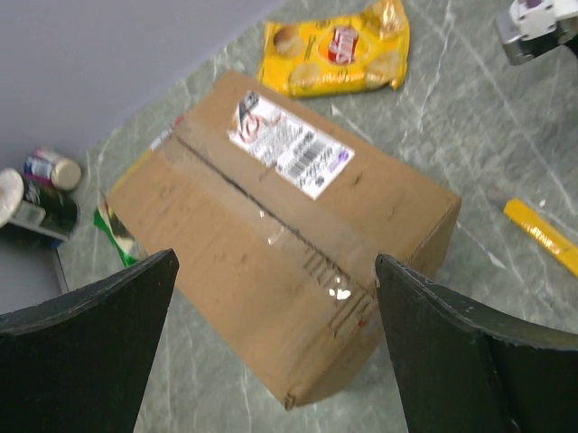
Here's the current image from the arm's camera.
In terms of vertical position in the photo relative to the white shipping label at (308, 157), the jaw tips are further down.
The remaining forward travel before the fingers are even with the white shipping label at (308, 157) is 142 mm.
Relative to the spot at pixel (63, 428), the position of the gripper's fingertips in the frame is higher.
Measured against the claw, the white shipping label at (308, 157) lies right.
